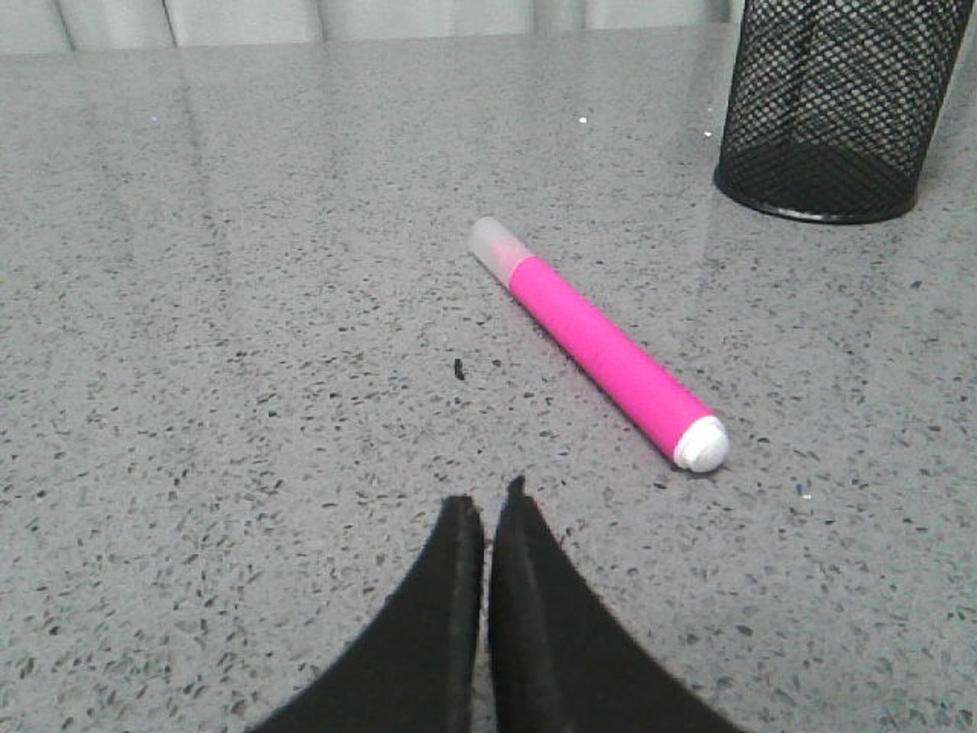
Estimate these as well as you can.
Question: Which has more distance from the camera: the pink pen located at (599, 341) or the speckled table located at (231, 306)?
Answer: Farther: the speckled table

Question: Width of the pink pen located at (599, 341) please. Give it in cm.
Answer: Around 1.6 centimeters, I'd say.

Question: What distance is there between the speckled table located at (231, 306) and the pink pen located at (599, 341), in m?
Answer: Roughly 0.128 meters in a straight line.

